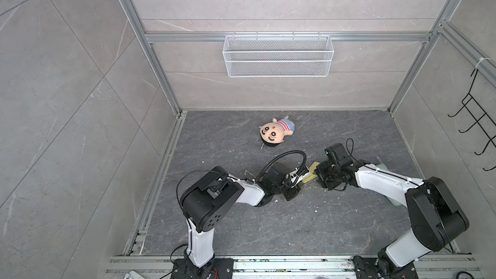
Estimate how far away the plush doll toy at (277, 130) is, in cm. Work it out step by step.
Real size ≈ 18.3 cm
Opposite edges: (261, 139), (293, 121)
Apparent size = √((293 − 261)² + (139 − 121)²) = 37 px
Focal length ≈ 220 px
Depth = focal length × real size / apparent size = 220 × 18.3 / 37 = 108.8 cm
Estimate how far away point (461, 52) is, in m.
0.79
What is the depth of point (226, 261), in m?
0.76
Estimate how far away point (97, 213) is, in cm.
70.9
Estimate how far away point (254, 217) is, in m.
0.86
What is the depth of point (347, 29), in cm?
93.9
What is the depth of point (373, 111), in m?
1.25
